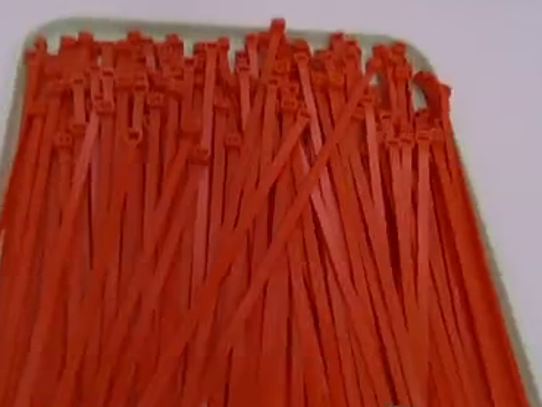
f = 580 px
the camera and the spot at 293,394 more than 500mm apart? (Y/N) N
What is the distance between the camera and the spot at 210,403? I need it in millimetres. approx. 239mm
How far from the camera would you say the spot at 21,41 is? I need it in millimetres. approx. 350mm
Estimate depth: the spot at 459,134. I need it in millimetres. approx. 375mm
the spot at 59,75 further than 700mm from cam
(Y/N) N
